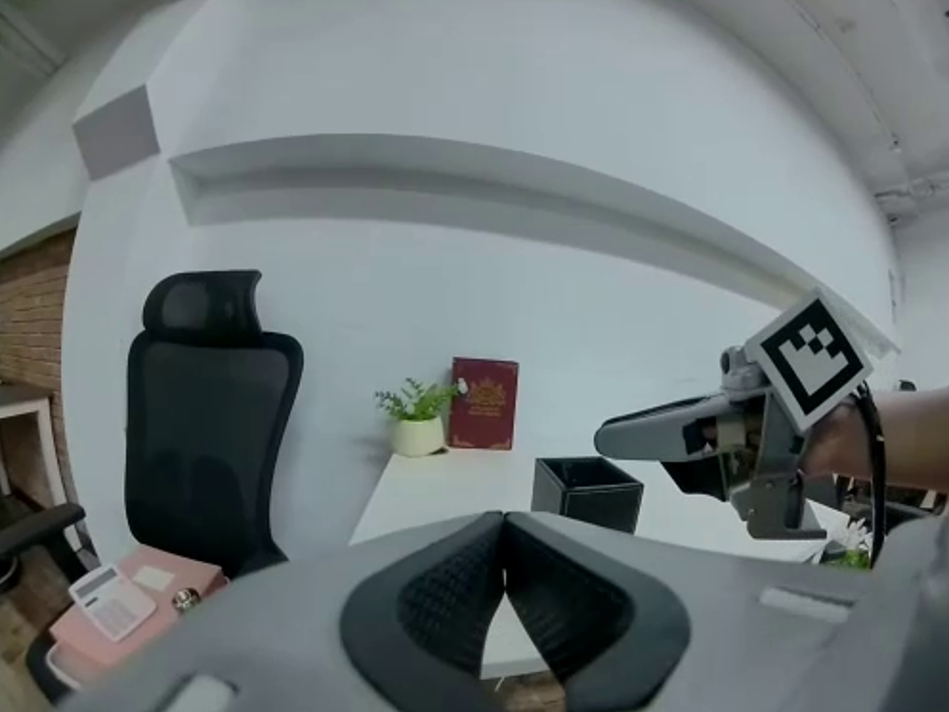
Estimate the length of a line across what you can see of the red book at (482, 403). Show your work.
Actual size ≈ 14.7 cm
Edges: (453, 402), (514, 405)
Size in the image = √((514 - 453)² + (405 - 402)²) = 61 px
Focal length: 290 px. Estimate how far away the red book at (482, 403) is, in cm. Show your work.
Depth = focal length · actual size / size in the image = 290 · 14.7 / 61 = 69.9 cm
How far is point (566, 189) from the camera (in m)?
0.722
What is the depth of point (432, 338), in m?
0.712
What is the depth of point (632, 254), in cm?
81.9
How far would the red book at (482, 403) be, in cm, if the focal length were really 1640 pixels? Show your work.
Depth = focal length · actual size / size in the image = 1640 · 14.7 / 61 = 395.2 cm
